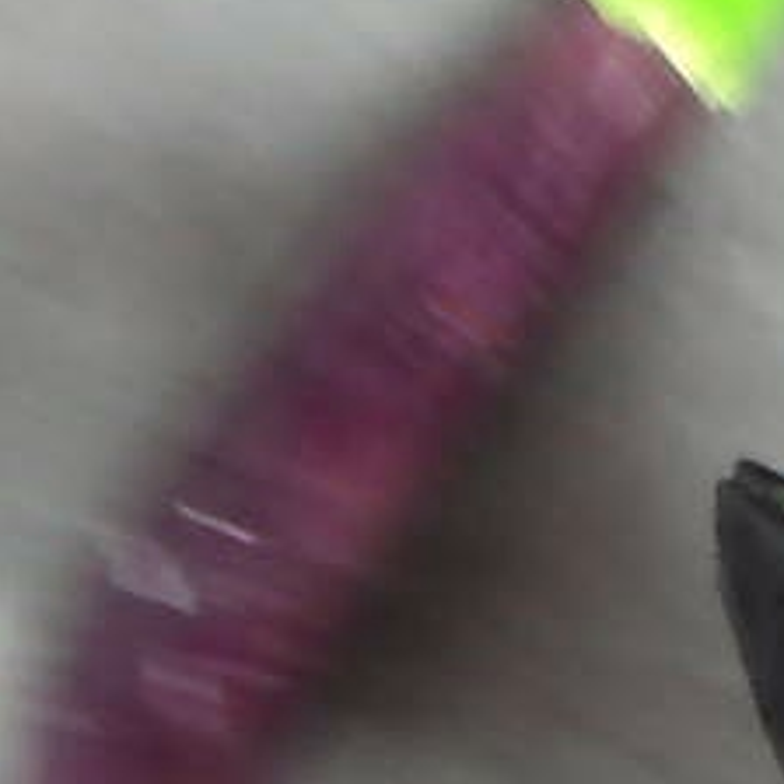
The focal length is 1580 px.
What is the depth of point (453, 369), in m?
0.225
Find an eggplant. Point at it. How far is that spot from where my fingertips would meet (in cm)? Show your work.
Where the fingertips would meet: at (186, 522), depth ≈ 13.3 cm
Eggplant: at (390, 376), depth ≈ 22.6 cm
Forward = object depth − fingertip depth = 22.6 − 13.3 = 9.3 cm
Right of the fingertips ≈ 2.9 cm
Down from the fingertips ≈ -0.2 cm
Total distance = √(forward² + right² + down²) = √(9.3² + 2.9² + (-0.2)²) = 9.7 cm
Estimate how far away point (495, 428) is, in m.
0.251
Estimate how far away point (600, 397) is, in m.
0.244
